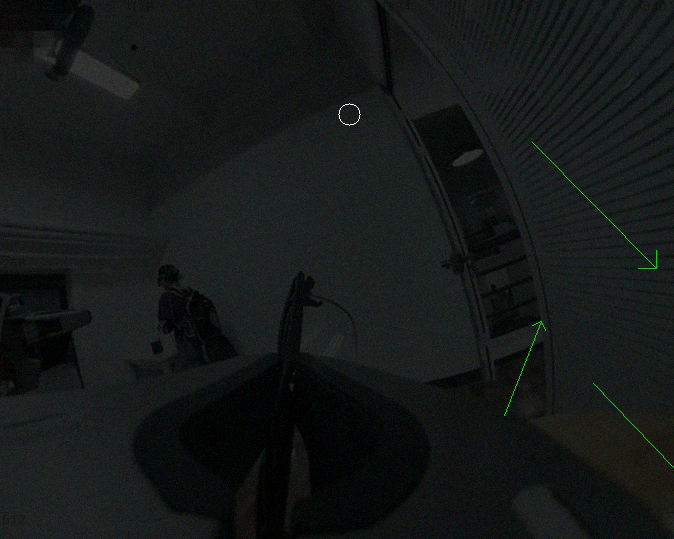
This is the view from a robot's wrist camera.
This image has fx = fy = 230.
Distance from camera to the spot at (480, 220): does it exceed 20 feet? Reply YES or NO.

NO.

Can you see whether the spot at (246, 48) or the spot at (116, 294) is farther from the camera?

spot at (116, 294)

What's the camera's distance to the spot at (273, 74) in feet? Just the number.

6.3

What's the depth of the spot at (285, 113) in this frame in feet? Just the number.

6.4

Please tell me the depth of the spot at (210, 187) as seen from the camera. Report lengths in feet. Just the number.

6.8

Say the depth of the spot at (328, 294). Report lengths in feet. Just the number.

6.2

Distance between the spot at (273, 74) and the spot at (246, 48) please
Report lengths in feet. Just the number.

1.3

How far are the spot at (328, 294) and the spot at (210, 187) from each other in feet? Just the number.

5.4

